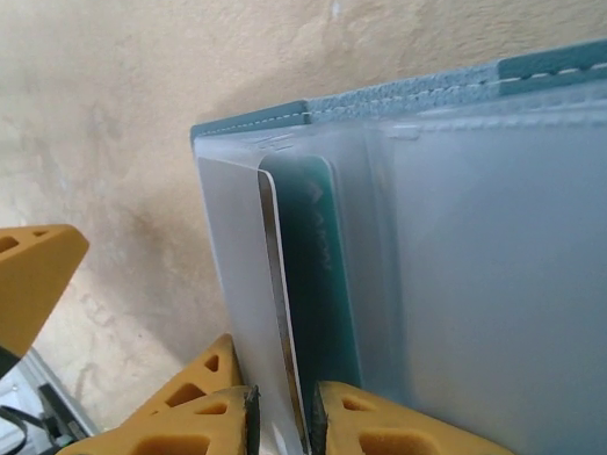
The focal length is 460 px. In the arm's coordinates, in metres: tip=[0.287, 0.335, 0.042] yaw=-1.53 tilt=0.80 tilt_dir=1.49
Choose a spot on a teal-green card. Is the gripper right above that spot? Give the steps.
Teal-green card: at (315, 266)
Going straight down, the gripper lands at: (347, 362)
Offset right in the picture ≈ -0.009 m
Offset up in the picture ≈ 0.022 m
Picture right, in the arm's axes = (cos(yaw), sin(yaw)) = (cos(-1.53), sin(-1.53)) = (0.041, -0.999)
Picture up, in the arm's axes = (-sin(yaw), cos(yaw)) = (0.999, 0.041)
Move = offset right × picture right + offset up × picture up = -0.009 × (0.041, -0.999) + 0.022 × (0.999, 0.041) = (0.022, 0.010) m
Target = tip + move = (0.287, 0.335) + (0.022, 0.010) = (0.309, 0.345) m
Length of the move = √(0.022² + 0.010²) = 0.024 m
Lined up (within 0.02 m)? 0.024 ≥ 0.02, so no
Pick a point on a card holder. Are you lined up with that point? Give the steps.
Card holder: at (564, 63)
Going straight down, the gripper lands at: (347, 362)
Offset right in the picture ≈ 0.031 m
Offset up in the picture ≈ 0.066 m
Picture right, in the arm's axes = (cos(yaw), sin(yaw)) = (cos(-1.53), sin(-1.53)) = (0.041, -0.999)
Picture up, in the arm's axes = (-sin(yaw), cos(yaw)) = (0.999, 0.041)
Move = offset right × picture right + offset up × picture up = 0.031 × (0.041, -0.999) + 0.066 × (0.999, 0.041) = (0.067, -0.028) m
Target = tip + move = (0.287, 0.335) + (0.067, -0.028) = (0.354, 0.307) m
Length of the move = √(0.067² + (-0.028)²) = 0.073 m
Lined up (within 0.02 m)? 0.073 ≥ 0.02, so no
